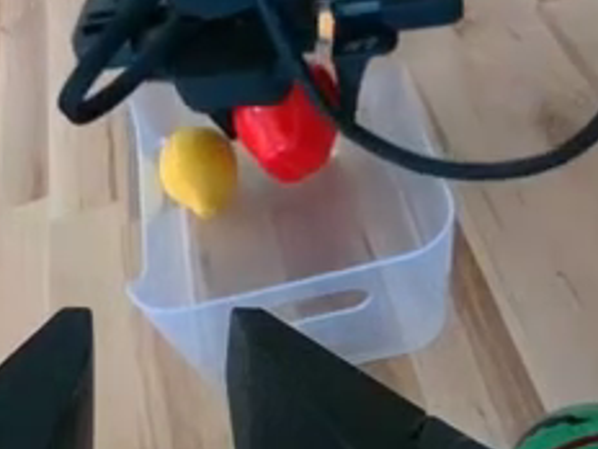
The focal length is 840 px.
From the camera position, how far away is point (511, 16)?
0.538 meters

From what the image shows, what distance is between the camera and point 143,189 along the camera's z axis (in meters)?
0.513

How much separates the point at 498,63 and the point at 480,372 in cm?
20.0

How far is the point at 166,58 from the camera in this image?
35.5 cm

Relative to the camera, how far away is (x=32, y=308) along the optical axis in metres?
0.477

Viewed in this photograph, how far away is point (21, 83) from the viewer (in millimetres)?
618

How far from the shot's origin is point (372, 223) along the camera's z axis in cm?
46.3

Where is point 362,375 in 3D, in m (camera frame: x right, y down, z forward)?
(0.006, 0.015, 0.089)

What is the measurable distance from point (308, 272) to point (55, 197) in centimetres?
18.5

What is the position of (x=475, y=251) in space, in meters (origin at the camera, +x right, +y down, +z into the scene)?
(0.082, 0.013, 0.439)

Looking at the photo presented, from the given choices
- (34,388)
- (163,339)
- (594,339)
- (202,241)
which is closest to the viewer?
(34,388)

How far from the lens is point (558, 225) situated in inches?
17.25

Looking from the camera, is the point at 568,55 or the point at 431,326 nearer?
the point at 431,326

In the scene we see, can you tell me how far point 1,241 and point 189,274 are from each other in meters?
0.139

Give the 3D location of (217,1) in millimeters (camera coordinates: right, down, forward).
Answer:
(-31, -84, 314)

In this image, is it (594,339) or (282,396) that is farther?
(594,339)

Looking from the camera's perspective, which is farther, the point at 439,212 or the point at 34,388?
the point at 439,212

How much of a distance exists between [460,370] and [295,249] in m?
0.108

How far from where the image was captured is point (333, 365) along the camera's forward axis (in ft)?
0.301

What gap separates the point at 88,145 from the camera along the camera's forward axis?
0.556 meters

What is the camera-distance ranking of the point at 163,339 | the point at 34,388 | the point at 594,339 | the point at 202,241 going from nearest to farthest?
the point at 34,388 → the point at 594,339 → the point at 163,339 → the point at 202,241

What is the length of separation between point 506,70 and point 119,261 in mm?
246

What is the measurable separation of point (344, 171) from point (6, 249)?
0.215m
